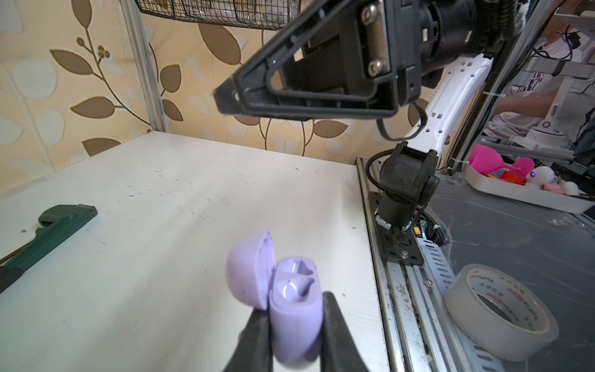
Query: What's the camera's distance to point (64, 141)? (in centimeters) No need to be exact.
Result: It's roughly 51 centimeters from the lens.
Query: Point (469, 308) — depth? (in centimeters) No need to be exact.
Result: Depth: 26 centimeters.
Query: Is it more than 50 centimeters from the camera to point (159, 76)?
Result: Yep
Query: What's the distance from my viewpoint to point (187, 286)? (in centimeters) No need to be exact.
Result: 29 centimeters from the camera.
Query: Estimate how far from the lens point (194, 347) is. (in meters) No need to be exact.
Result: Depth: 0.23 meters.
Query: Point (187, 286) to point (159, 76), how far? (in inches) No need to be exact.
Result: Estimated: 28 inches.
